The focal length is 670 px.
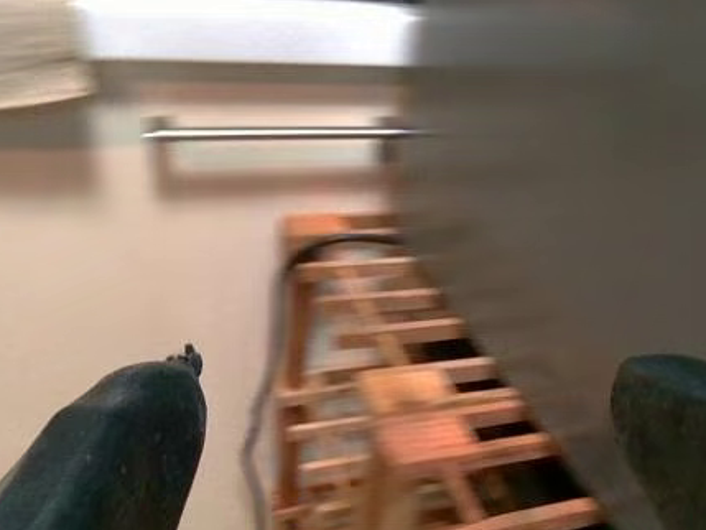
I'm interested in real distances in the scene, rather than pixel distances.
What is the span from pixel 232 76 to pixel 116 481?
0.46 metres

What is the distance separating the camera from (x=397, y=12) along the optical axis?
1.620ft

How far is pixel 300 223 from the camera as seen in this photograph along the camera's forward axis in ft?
1.85

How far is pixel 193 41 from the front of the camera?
47.1cm

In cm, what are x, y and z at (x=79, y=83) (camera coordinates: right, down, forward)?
(-18.2, -12.1, 45.4)

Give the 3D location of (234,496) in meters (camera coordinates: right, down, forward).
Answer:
(-0.137, 0.268, 0.754)

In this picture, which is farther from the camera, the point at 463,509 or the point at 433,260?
the point at 433,260

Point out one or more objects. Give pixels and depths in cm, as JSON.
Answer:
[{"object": "wooden rack", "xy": [399, 446], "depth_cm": 35.4}]

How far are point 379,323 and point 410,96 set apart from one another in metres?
0.19

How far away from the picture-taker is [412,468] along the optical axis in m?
0.35

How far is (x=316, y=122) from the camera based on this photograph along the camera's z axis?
53.2cm

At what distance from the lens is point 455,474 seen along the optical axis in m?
0.34

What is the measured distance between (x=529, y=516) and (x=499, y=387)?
0.346 feet

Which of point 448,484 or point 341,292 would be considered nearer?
point 448,484

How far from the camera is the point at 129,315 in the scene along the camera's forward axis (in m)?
0.58

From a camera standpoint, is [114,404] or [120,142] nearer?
[114,404]

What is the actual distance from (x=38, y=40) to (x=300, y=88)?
17.9 centimetres

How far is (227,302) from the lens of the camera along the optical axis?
596mm
